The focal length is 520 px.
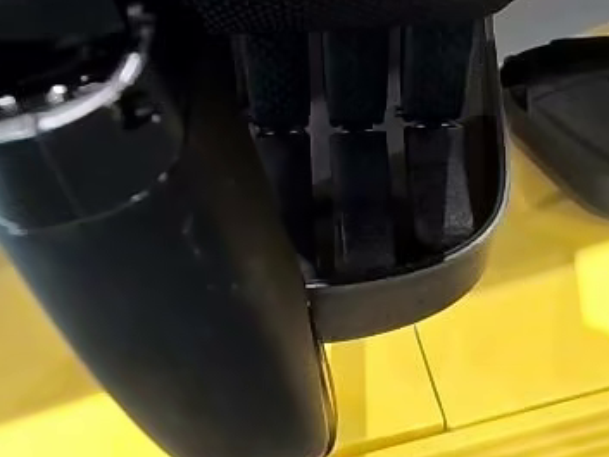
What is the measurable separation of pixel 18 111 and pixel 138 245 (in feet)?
0.077

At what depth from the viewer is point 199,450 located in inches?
4.19

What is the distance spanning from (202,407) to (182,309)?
0.026 metres

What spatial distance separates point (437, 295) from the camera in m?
0.112

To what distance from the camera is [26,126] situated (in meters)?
0.061

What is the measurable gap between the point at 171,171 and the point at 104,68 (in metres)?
0.016

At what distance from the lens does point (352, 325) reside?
11.4 cm

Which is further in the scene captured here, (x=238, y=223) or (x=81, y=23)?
(x=238, y=223)

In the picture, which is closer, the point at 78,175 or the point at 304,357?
the point at 78,175

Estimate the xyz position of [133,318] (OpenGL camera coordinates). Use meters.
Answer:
(-0.027, -0.014, -0.082)

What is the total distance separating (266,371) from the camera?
0.099 metres

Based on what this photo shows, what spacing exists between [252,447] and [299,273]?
0.038m

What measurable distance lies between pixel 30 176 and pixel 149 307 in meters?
0.027

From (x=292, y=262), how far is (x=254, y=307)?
1.3 centimetres

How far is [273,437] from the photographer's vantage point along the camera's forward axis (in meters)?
0.108

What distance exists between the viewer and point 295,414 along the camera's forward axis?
10.8cm

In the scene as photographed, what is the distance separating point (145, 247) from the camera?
0.076 metres

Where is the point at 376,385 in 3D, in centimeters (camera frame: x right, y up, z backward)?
(3.8, -8.3, -27.6)

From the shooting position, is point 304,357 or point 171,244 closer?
point 171,244

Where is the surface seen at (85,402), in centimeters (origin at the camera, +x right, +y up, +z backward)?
(-14.7, -11.6, -35.1)

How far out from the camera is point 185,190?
0.074 m
